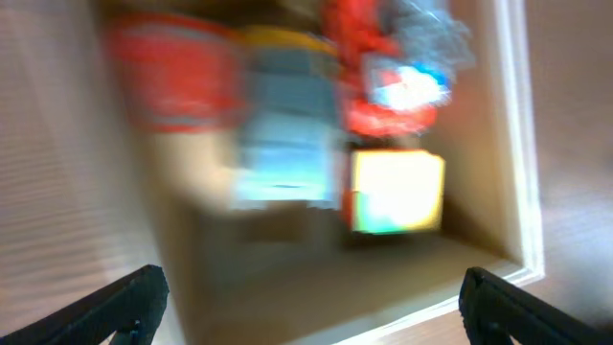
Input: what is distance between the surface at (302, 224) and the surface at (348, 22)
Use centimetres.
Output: 14.4
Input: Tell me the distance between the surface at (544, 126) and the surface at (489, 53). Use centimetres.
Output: 12.6
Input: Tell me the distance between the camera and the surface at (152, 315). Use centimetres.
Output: 9.2
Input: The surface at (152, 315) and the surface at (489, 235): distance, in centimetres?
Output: 19.2
